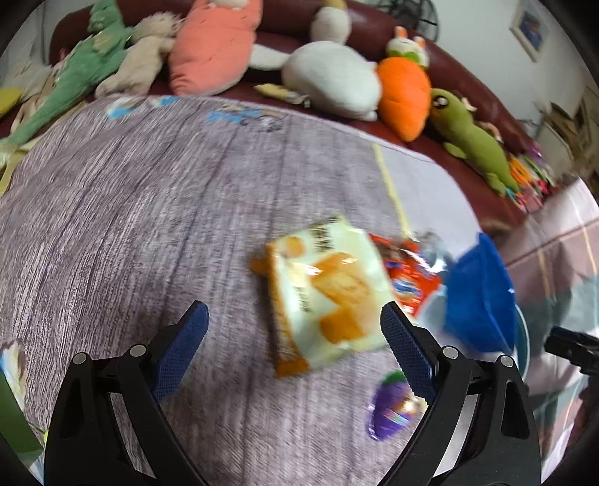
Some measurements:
point (173,370) camera distance (centimeters): 6.9
point (180,419) depth from viewpoint (centimeters): 11.5
distance from point (205,129) to point (439,371) (centimeters): 36.9
camera depth of point (205,129) (centimeters): 29.6
point (271,194) z distance from camera (centimeters): 25.3
point (439,371) z-depth (centimeters): 6.2
point (309,86) z-depth (centimeters): 44.2
depth of point (269,187) (centimeters): 26.0
